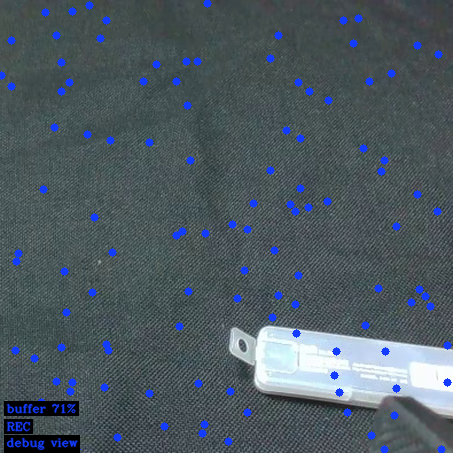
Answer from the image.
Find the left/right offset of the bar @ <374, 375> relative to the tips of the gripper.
123 mm to the right

